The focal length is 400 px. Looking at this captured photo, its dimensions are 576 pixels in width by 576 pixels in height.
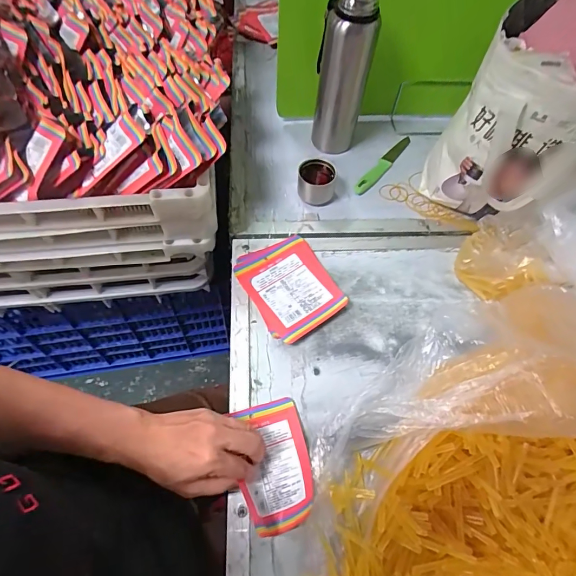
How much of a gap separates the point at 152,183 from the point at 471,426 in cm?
47.7

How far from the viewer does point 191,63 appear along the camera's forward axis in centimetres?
56.6

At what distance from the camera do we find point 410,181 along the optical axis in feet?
2.280

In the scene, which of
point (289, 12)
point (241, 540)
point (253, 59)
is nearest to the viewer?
point (241, 540)

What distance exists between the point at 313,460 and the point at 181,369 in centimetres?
79.0

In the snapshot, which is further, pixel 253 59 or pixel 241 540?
pixel 253 59

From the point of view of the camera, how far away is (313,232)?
2.091 ft

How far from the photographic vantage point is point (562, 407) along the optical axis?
1.320 feet

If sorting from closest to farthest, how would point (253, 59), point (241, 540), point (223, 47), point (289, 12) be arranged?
point (241, 540) → point (289, 12) → point (253, 59) → point (223, 47)

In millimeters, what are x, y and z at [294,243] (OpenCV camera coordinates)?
(10, -69, 611)

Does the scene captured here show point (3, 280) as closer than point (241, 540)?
No

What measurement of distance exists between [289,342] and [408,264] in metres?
0.230

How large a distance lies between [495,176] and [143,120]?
0.480 metres

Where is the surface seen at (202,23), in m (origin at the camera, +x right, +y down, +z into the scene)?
(-0.128, -0.398, 0.596)

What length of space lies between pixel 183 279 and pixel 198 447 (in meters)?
0.421

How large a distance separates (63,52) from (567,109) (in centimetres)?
66.2

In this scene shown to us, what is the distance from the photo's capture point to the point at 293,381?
0.522 metres

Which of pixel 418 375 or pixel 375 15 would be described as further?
pixel 375 15

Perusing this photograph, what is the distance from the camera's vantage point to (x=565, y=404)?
403mm

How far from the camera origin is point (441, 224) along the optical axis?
65.2cm

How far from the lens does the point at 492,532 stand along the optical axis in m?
0.404

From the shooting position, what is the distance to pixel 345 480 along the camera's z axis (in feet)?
1.518

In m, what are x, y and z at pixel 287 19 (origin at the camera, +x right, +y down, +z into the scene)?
(-0.001, -0.456, 0.673)
